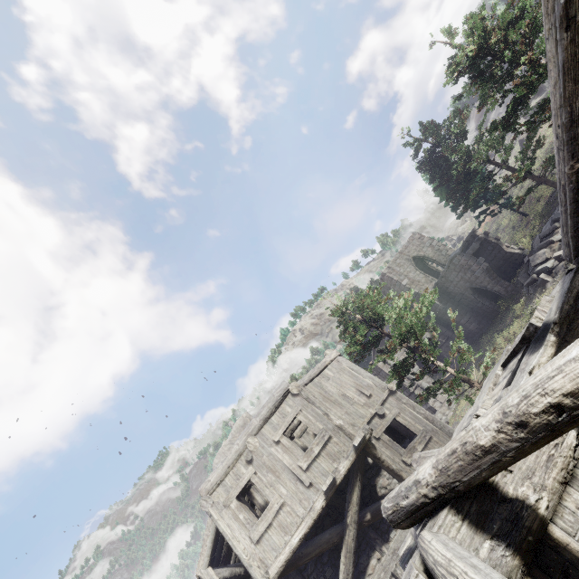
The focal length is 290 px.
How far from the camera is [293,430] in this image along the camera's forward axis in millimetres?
13906

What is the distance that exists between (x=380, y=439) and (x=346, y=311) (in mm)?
6906

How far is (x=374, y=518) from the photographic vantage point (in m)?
9.26

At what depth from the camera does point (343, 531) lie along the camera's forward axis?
8.94 metres

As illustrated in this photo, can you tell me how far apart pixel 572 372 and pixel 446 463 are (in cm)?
164

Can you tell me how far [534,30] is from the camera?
11.0 m

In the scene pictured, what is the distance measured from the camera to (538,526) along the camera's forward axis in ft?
10.1

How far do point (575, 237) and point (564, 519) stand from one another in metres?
3.71

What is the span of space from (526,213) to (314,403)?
26.5 meters

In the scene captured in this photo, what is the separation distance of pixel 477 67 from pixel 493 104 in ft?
9.48

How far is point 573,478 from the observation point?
10.9 feet

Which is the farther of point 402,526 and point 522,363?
point 522,363

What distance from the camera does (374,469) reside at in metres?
10.4

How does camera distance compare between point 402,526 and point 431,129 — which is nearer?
point 402,526

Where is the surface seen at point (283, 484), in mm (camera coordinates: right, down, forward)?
(-182, 6045, 8977)

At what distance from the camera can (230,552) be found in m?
13.1

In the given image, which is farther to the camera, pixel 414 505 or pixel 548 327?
pixel 548 327

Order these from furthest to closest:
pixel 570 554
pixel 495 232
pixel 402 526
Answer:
pixel 495 232, pixel 402 526, pixel 570 554

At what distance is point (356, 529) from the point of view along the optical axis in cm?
889

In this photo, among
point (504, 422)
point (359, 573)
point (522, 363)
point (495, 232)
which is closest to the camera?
point (504, 422)

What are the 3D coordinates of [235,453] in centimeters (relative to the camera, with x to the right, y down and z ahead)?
(-179, 545, 961)

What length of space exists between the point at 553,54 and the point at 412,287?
25.1 meters

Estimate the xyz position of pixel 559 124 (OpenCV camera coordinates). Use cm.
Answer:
(330, -202, 354)
